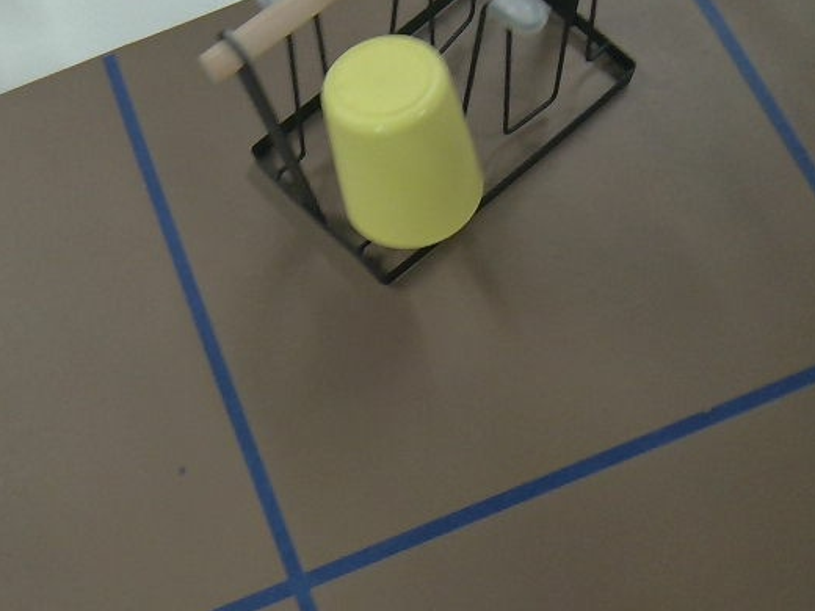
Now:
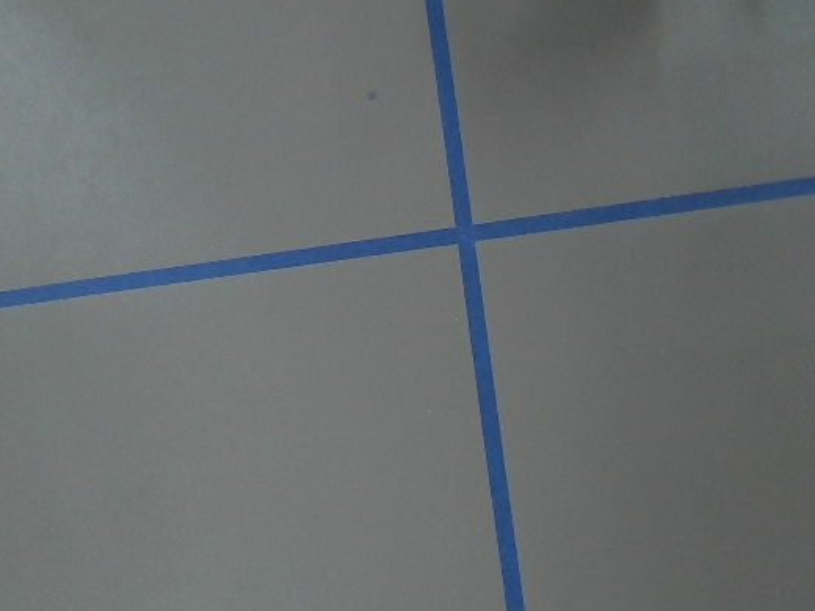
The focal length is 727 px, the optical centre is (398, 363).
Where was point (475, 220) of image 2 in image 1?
[305, 568]
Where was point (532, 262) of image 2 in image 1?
[367, 596]
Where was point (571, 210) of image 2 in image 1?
[390, 537]
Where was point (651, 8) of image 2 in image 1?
[415, 333]
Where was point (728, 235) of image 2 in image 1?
[537, 526]
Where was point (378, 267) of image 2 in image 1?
out of view
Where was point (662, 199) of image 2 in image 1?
[469, 506]
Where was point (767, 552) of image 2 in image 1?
out of view
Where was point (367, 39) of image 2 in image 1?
[169, 420]
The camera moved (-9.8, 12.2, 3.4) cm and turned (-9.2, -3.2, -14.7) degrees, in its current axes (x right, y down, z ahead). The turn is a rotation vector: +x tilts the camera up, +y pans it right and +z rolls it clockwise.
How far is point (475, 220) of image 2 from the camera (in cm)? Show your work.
Same point in image 1: (305, 568)
Lens distortion: small
With the camera's turn undone = (305, 568) rotated by (9.2, 3.2, 14.7) degrees = (315, 423)
Shift in y = 423 − 220 = 203 px
Pixels from centre = 423 − 363 = 60 px
Depth = (focal length × move down − pixels from centre × move ahead) ÷ shift = (727 × 12.2 − 60 × 3.4) ÷ 203 = (8869.4 − 204) ÷ 203 = 8665.4 ÷ 203 = 42.7 cm
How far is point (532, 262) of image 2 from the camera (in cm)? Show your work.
Same point in image 1: (367, 596)
Lens distortion: small
With the camera's turn undone = (367, 596) rotated by (9.2, 3.2, 14.7) degrees = (366, 464)
Shift in y = 464 − 262 = 202 px
Pixels from centre = 464 − 363 = 101 px
Depth = (focal length × move down − pixels from centre × move ahead) ÷ shift = (727 × 12.2 − 101 × 3.4) ÷ 202 = (8869.4 − 343.4) ÷ 202 = 8526 ÷ 202 = 42.2 cm
